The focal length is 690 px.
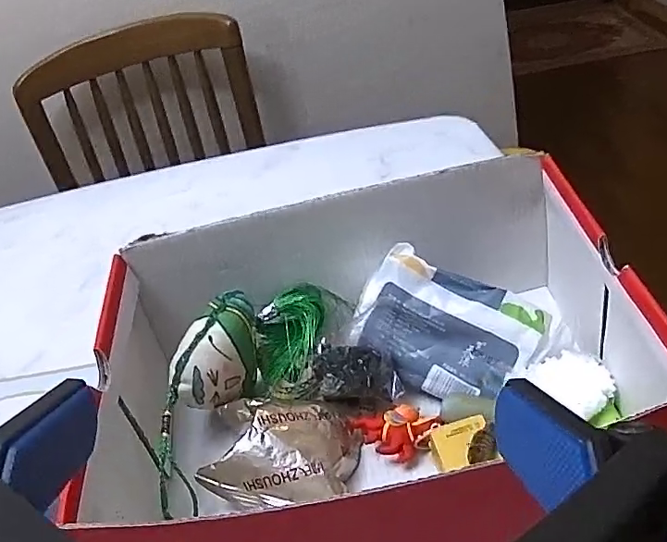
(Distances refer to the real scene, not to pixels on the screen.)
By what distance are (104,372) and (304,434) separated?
4.48 inches

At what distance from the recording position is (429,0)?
4.393 feet

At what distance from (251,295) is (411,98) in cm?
110.1

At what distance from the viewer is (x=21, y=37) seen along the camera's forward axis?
125.7 cm

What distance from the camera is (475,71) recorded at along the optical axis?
144.5 centimetres

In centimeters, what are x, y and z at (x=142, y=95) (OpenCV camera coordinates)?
(-37.6, -34.5, 130.3)

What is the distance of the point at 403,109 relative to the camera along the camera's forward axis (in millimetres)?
1474

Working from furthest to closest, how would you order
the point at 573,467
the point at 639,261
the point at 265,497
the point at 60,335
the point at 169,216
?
the point at 639,261 → the point at 169,216 → the point at 60,335 → the point at 265,497 → the point at 573,467

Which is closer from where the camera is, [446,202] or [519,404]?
[519,404]

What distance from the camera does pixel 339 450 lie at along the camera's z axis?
380mm

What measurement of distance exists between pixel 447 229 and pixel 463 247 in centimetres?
1.9

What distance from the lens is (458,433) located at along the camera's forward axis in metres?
0.359

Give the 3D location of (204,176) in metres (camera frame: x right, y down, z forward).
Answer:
(-0.136, -0.100, 0.720)

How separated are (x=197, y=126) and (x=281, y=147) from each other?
64.4 cm

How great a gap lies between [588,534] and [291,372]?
0.359 meters

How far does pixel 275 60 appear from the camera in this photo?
1.371 meters

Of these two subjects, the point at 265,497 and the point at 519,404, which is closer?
the point at 519,404

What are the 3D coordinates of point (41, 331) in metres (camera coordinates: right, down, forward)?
(-0.251, 0.055, 0.559)

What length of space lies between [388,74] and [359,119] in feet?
0.390

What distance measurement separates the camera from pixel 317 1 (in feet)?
4.307

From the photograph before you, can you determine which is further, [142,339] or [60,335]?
[60,335]

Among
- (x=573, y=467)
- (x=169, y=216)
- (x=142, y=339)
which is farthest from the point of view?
(x=169, y=216)

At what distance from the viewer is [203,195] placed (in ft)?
2.250
